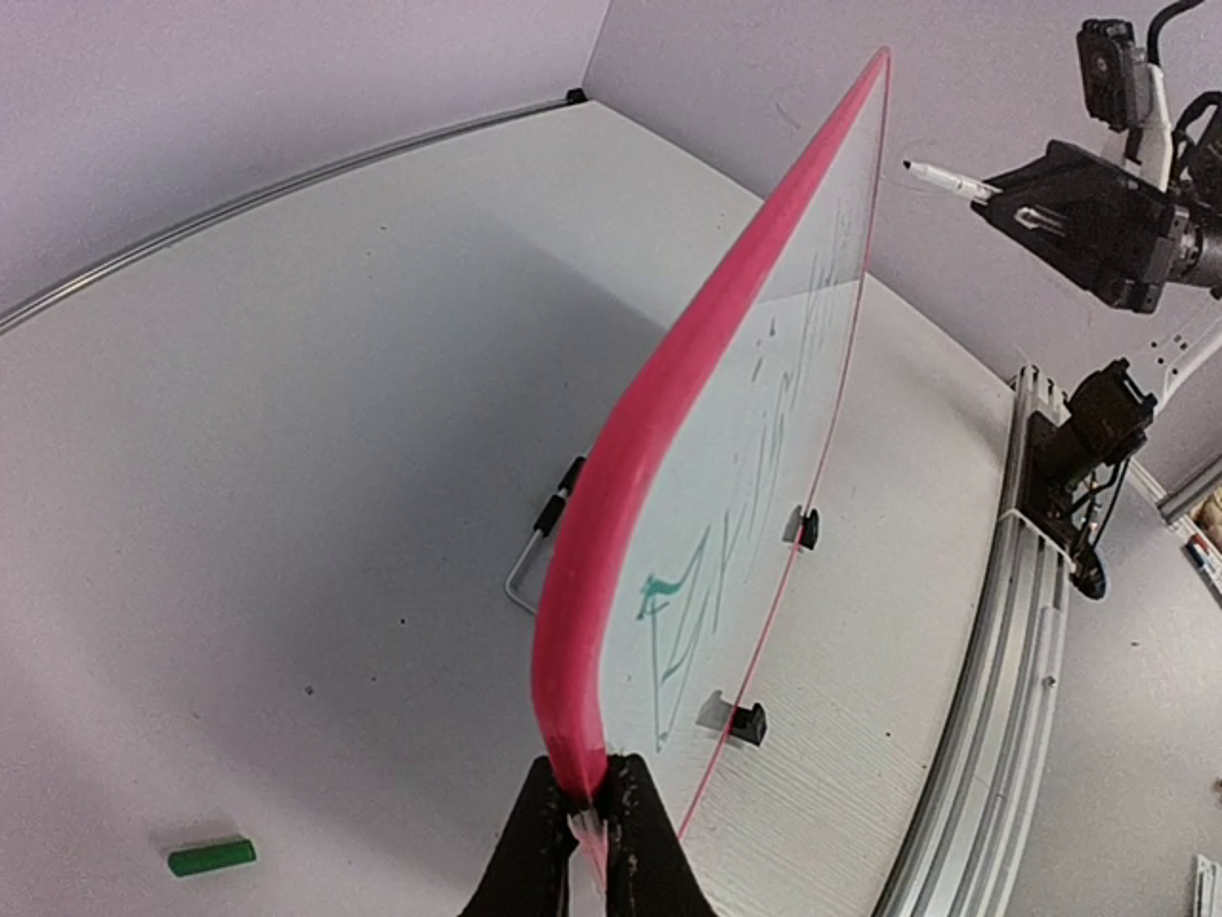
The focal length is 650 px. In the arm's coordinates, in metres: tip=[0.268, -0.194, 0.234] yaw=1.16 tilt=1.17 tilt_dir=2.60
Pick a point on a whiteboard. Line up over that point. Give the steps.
Whiteboard: at (638, 535)
Spot straight below the gripper: (596, 775)
Error right in the image ~ -0.010 m, ignoring height (the point only appears right of the landing spot because of the viewpoint)
Error up in the image ~ 0.014 m
Image right, in the arm's axes = (cos(yaw), sin(yaw)) = (cos(1.16), sin(1.16)) = (0.399, 0.917)
Image up, in the arm's axes = (-sin(yaw), cos(yaw)) = (-0.917, 0.399)
Move = error right * image right + error up * image up = -0.010 * (0.399, 0.917) + 0.014 * (-0.917, 0.399) = (-0.017, -0.004) m
New position = tip + move = (0.268, -0.194) + (-0.017, -0.004) = (0.251, -0.198) m
Length of the move = sqrt((-0.017)**2 + (-0.004)**2) = 0.017 m
Lined up before moving (within 0.02 m)? 0.017 < 0.02, so yes
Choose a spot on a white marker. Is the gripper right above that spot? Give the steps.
White marker: at (961, 186)
Spot straight below the gripper: (596, 775)
Error right in the image ~ 0.169 m
Error up in the image ~ 0.238 m
Image right, in the arm's axes = (cos(yaw), sin(yaw)) = (cos(1.16), sin(1.16)) = (0.399, 0.917)
Image up, in the arm's axes = (-sin(yaw), cos(yaw)) = (-0.917, 0.399)
Move = error right * image right + error up * image up = 0.169 * (0.399, 0.917) + 0.238 * (-0.917, 0.399) = (-0.151, 0.250) m
New position = tip + move = (0.268, -0.194) + (-0.151, 0.250) = (0.117, 0.056) m
Length of the move = sqrt((-0.151)**2 + 0.250**2) = 0.292 m
Lined up (within 0.02 m)? 0.292 >= 0.02, so no
